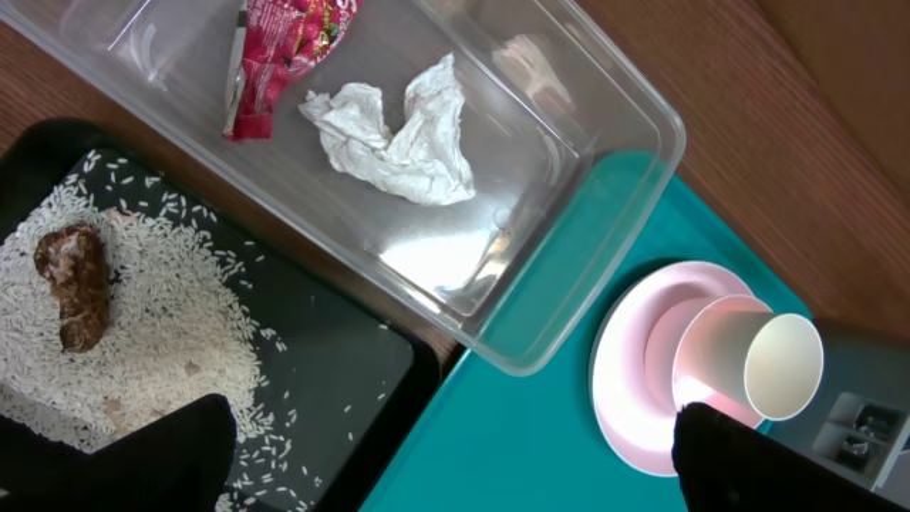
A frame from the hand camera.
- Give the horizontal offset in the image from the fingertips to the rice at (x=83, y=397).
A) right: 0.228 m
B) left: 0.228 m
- B)
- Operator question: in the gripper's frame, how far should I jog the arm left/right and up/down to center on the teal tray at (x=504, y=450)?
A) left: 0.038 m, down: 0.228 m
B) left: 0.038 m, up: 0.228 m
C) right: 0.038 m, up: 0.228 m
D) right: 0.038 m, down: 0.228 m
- D)
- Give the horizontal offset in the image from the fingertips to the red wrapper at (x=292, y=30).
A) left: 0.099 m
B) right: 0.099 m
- A)
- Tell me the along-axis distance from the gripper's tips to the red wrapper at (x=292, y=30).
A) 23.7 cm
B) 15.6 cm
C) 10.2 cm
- A)
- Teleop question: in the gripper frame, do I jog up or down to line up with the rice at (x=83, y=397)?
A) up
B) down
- B)
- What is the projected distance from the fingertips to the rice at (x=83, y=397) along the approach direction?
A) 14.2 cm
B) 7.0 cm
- A)
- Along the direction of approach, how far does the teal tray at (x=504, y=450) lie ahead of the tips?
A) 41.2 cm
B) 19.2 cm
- B)
